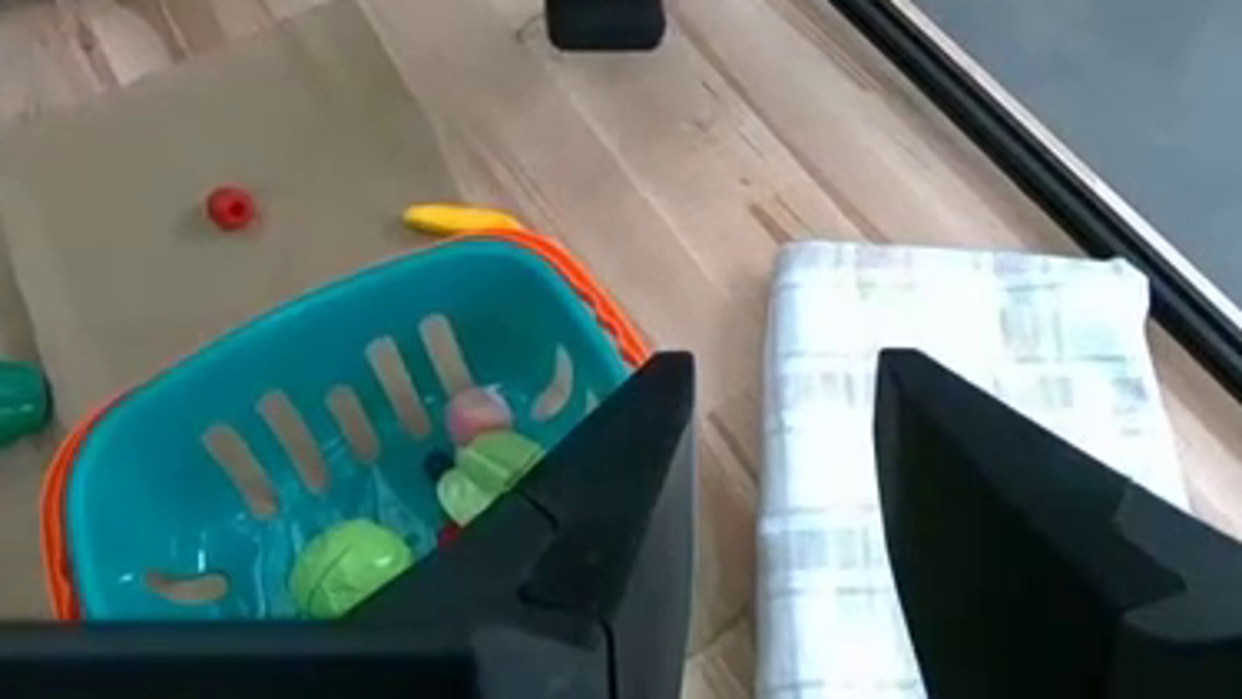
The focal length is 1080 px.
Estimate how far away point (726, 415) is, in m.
0.546
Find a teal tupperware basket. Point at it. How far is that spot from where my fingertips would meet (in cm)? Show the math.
Where the fingertips would meet: at (801, 393), depth ≈ 10.9 cm
Teal tupperware basket: at (266, 445), depth ≈ 50.0 cm
Forward = object depth - fingertip depth = 50.0 - 10.9 = 39.1 cm
Right of the fingertips ≈ -21.1 cm
Down from the fingertips ≈ 9.1 cm
Total distance = √(forward² + right² + down²) = √(39.1² + (-21.1)² + 9.1²) = 45.4 cm
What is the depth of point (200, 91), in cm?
66.0
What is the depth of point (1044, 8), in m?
2.025
